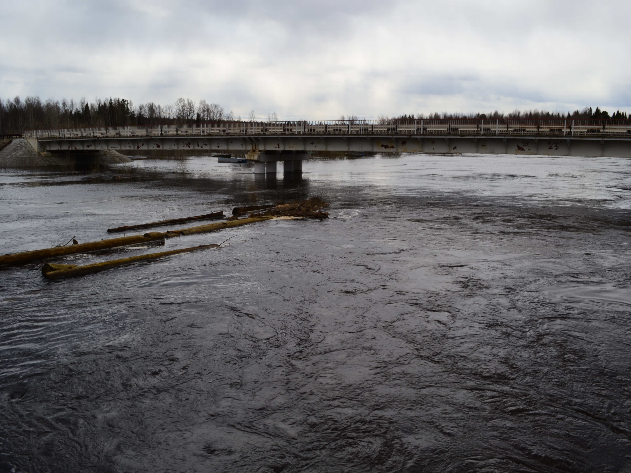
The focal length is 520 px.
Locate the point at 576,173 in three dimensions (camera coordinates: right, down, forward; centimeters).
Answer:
(3747, -901, 7541)

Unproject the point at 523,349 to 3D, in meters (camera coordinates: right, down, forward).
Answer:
(4.85, 2.64, 12.24)

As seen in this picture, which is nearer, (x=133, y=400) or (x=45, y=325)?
(x=133, y=400)

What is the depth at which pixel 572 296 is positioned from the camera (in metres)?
16.1

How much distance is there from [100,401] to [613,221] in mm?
30537

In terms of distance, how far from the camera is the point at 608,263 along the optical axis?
20.3 m

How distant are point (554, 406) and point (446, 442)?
2.55m

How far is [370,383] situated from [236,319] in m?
4.82

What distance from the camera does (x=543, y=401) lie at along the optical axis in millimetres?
10012

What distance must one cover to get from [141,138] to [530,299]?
215ft

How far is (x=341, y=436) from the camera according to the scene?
891 centimetres

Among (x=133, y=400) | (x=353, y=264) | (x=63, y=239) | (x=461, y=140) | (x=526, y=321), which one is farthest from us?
(x=461, y=140)

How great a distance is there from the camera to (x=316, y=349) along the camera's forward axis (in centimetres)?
1228

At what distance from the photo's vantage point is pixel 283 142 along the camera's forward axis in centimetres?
6220

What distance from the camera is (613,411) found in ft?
31.9

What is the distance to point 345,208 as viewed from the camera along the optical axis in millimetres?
37879

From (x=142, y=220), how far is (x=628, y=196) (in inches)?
1548

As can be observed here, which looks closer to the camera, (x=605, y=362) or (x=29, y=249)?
(x=605, y=362)

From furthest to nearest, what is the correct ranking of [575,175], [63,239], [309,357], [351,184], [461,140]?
1. [575,175]
2. [351,184]
3. [461,140]
4. [63,239]
5. [309,357]

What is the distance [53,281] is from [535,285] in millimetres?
16114

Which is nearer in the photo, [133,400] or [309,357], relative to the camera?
[133,400]

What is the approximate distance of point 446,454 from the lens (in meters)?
8.49

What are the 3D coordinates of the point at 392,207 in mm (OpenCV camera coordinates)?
(5625, -2152, 38248)
